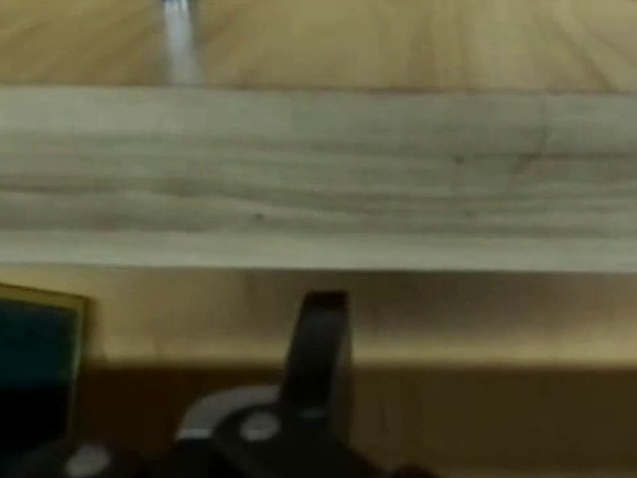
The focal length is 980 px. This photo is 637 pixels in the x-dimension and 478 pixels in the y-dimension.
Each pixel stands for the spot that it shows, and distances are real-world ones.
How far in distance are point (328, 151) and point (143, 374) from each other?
0.528 feet

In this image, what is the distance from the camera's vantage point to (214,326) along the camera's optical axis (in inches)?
10.42

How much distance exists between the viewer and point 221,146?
0.125 m

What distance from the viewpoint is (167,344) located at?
0.880 ft

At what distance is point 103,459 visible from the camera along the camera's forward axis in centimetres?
11.2

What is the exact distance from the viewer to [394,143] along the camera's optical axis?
0.124 meters

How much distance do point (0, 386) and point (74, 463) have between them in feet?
0.537

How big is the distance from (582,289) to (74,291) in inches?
5.29

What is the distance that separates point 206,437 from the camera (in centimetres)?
11.9

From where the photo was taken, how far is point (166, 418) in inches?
10.39

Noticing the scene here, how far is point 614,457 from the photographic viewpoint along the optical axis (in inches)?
9.60

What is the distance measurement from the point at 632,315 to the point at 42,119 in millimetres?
181

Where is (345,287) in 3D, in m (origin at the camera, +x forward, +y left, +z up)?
(0.263, -0.008, -0.013)

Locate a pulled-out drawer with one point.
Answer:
(422,172)

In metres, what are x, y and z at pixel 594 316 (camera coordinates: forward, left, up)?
(0.259, -0.075, -0.021)
